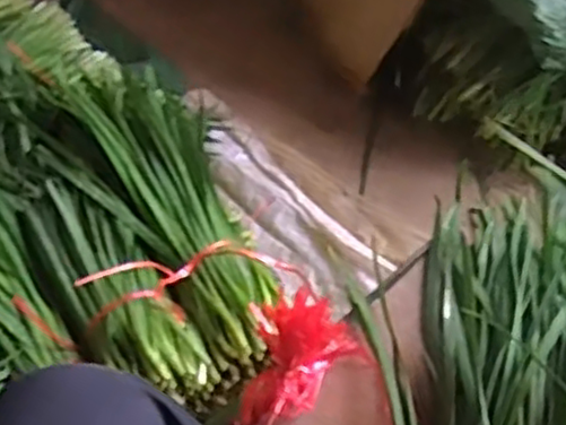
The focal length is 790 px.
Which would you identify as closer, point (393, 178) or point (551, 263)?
point (551, 263)

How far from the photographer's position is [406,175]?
108.7 cm

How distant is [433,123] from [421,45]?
0.115 meters

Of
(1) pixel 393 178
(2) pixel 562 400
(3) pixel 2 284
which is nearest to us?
(2) pixel 562 400

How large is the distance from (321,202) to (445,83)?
0.241 meters

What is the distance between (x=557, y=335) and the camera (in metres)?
0.609

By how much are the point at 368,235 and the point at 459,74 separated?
0.828ft

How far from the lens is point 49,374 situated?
409mm

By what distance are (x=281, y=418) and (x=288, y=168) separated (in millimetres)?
498

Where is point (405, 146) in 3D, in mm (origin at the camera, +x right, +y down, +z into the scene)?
(172, -93, 1105)

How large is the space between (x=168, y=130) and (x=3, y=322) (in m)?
0.273

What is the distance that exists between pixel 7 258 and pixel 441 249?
410 millimetres

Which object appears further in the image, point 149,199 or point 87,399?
point 149,199

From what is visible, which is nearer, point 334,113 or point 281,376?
point 281,376

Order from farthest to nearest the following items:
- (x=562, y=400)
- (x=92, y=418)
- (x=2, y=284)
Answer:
(x=2, y=284) > (x=562, y=400) > (x=92, y=418)

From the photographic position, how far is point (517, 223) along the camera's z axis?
0.727m

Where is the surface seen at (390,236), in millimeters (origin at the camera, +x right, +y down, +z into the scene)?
(142, 32, 1038)

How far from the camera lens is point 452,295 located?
66.2 centimetres

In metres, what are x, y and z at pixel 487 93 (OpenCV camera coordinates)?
(0.271, -0.158, 1.039)

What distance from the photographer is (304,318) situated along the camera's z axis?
584 mm

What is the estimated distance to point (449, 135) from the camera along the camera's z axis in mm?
1107

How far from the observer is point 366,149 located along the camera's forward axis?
1.120m

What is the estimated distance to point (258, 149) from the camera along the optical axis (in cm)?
108.3
